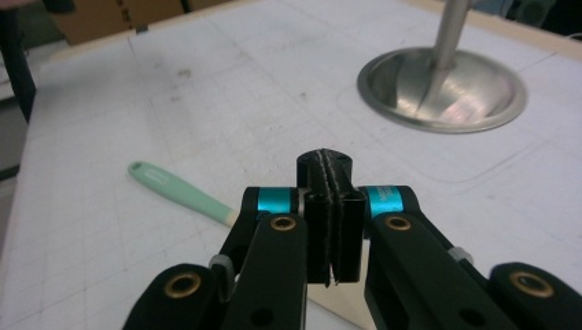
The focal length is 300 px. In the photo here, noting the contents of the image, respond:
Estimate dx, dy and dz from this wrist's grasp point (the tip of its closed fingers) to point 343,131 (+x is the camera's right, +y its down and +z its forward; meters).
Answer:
(0.036, -0.034, 0.137)

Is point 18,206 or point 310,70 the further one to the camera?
point 310,70

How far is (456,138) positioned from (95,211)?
27.7cm

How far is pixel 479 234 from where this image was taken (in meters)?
0.172

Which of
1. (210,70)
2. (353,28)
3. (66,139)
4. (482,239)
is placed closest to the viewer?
(482,239)

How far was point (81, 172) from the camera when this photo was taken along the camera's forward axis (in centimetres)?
24.8

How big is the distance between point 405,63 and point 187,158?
233 mm

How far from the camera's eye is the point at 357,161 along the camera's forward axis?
223mm

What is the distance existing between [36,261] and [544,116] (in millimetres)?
384

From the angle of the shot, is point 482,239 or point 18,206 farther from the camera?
point 18,206

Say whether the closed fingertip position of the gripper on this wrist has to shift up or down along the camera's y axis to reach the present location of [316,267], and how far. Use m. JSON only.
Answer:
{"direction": "down", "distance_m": 0.020}

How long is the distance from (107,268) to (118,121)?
0.551 feet

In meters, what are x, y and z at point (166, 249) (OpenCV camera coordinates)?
(-0.078, 0.053, 0.187)

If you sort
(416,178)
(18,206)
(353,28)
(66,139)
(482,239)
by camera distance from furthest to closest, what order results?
(353,28) → (66,139) → (18,206) → (416,178) → (482,239)

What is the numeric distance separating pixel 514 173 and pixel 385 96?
0.117 meters

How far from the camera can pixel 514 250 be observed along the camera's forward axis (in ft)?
0.534

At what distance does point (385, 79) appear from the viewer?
292mm

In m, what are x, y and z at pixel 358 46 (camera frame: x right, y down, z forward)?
(0.082, -0.142, 0.358)

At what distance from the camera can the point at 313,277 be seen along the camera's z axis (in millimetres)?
79

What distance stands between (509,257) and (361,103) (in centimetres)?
16.5

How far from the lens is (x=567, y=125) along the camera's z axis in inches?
8.95

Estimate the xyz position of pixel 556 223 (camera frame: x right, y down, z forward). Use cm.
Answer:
(15.4, 3.4, 17.2)

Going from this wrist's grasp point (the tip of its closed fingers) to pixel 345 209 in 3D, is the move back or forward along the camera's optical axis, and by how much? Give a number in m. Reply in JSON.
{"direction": "back", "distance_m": 0.039}

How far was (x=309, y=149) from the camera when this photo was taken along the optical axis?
9.39 inches

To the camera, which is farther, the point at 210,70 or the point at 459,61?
the point at 210,70

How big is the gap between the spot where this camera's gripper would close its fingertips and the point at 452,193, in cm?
12.7

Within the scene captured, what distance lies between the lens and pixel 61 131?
296 millimetres
